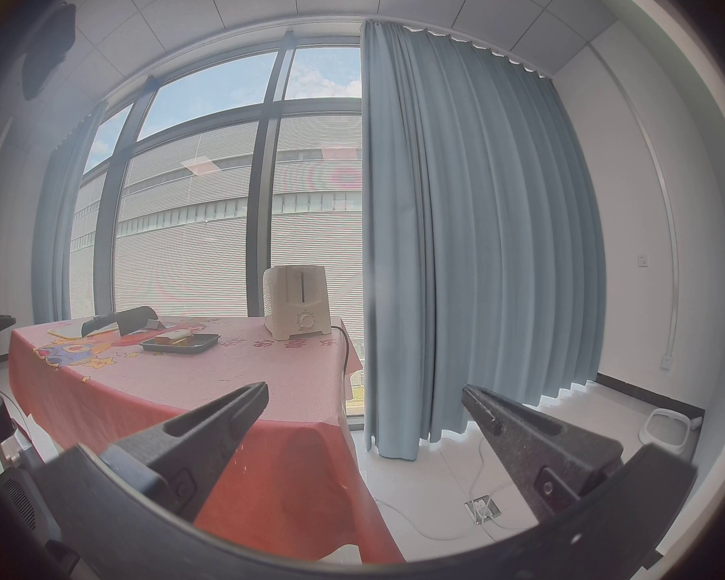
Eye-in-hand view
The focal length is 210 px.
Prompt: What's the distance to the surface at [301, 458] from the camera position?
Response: About 15.2 centimetres

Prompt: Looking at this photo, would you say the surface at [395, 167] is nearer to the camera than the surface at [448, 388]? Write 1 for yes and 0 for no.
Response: 1

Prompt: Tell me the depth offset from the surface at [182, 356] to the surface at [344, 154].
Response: About 74.0 centimetres

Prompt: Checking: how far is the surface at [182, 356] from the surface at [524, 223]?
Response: About 145.4 centimetres

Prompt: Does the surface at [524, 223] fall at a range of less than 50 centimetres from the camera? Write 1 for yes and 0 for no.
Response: 0

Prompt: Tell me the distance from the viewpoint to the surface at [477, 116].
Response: About 88.0 centimetres

